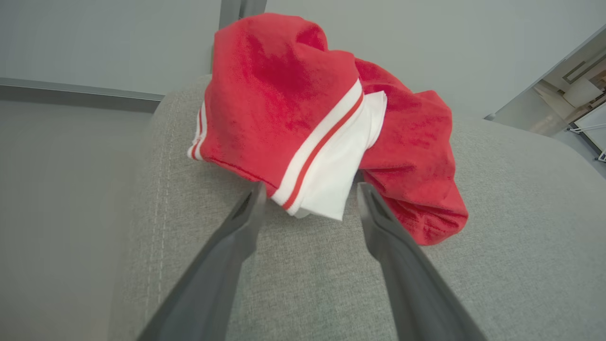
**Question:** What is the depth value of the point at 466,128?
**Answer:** Looks like 333 millimeters.

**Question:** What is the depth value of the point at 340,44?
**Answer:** Looks like 538 millimeters.

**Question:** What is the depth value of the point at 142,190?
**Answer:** Looks like 192 millimeters.

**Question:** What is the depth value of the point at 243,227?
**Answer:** Looks like 84 millimeters.

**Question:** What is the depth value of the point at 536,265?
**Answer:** Looks like 211 millimeters.

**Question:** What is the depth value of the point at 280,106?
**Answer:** Looks like 152 millimeters.

